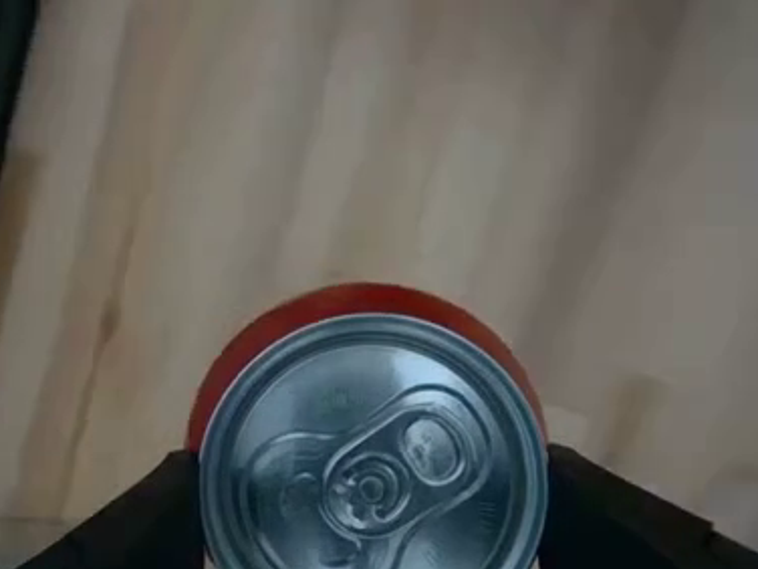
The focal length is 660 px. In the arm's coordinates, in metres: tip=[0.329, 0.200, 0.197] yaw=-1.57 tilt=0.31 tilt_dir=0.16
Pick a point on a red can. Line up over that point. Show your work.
Red can: at (371, 495)
Where the gripper would land: (351, 483)
Error right in the picture ≈ 0.003 m
Error up in the picture ≈ 0.001 m
Picture right, in the arm's axes = (cos(yaw), sin(yaw)) = (cos(-1.57), sin(-1.57)) = (0.001, -1.000)
Picture up, in the arm's axes = (-sin(yaw), cos(yaw)) = (1.000, 0.001)
Move = error right × picture right + error up × picture up = 0.003 × (0.001, -1.000) + 0.001 × (1.000, 0.001) = (0.001, -0.003) m
New position = tip + move = (0.329, 0.200) + (0.001, -0.003) = (0.330, 0.197) m
Length of the move = √(0.001² + (-0.003)²) = 0.003 m
Lined up to begin with (within 0.02 m)? 0.003 < 0.02, so yes
